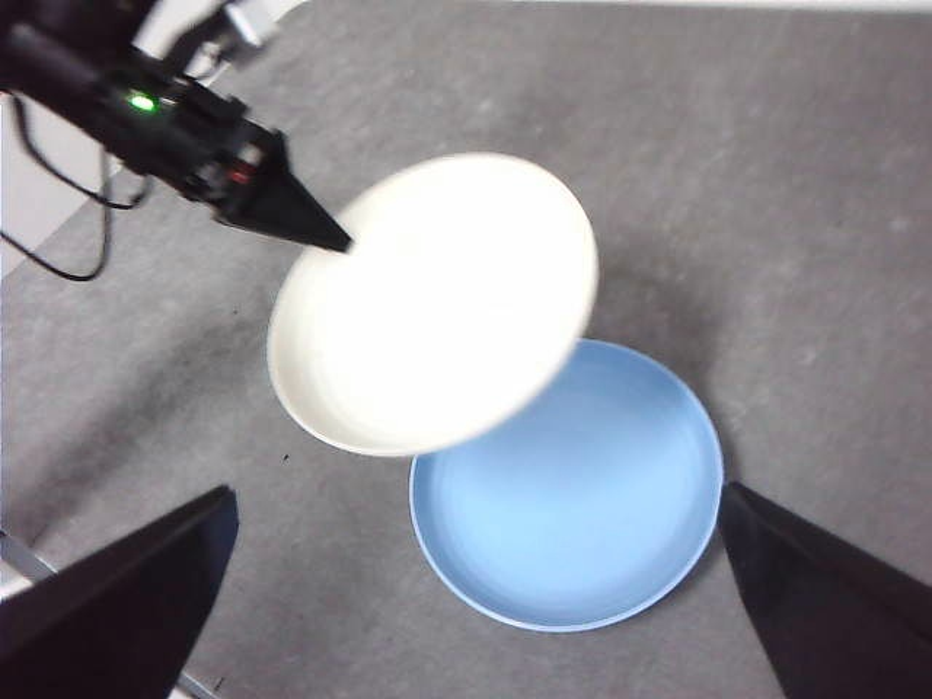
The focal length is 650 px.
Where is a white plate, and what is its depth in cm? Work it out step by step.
Pixel: (415, 338)
Opposite edges: (310, 432), (559, 183)
Size in pixels = √((559 - 310)² + (432 - 183)²) = 352 px
Actual size ≈ 19.2 cm
Distance from the camera = focal length × actual size / size in pixels = 650 × 19.2 / 352 = 35.5 cm
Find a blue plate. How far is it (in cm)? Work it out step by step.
Pixel: (561, 520)
Opposite edges: (452, 589), (703, 411)
Size in pixels = √((703 - 452)² + (589 - 411)²) = 308 px
Actual size ≈ 19.3 cm
Distance from the camera = focal length × actual size / size in pixels = 650 × 19.3 / 308 = 40.7 cm
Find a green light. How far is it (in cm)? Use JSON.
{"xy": [140, 101], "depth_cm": 33.4}
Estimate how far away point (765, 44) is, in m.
0.657
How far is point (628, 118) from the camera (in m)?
0.643
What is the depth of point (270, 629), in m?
0.431
